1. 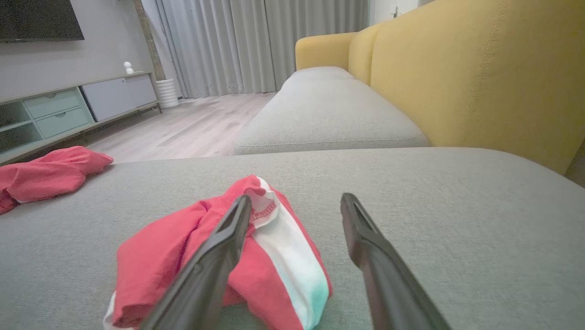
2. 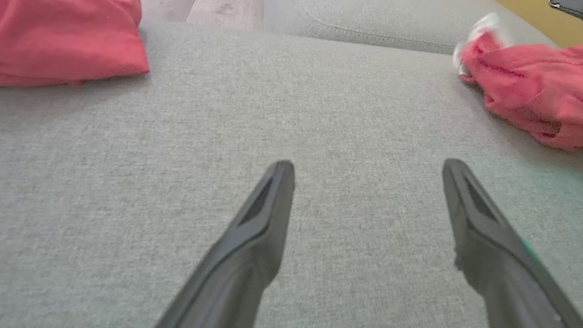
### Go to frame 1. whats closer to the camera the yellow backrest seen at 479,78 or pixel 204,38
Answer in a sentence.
The closer one is the yellow backrest seen at 479,78.

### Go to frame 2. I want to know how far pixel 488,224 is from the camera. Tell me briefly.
Approximately 3.0 inches.

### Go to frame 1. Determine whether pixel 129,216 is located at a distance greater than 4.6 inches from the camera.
yes

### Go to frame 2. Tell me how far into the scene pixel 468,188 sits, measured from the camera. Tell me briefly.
Depth: 3.5 inches.

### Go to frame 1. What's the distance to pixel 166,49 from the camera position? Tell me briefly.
133.1 inches or so.

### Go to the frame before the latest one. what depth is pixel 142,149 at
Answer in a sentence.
I'd say 67.9 inches.

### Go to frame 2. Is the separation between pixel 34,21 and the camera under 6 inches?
no

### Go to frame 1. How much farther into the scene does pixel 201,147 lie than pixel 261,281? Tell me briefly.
58.4 inches more distance.

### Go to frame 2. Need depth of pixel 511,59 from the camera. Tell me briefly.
About 10.6 inches from the camera.

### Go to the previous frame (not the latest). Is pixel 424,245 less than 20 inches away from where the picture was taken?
yes

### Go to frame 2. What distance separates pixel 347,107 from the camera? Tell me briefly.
About 10.6 inches from the camera.

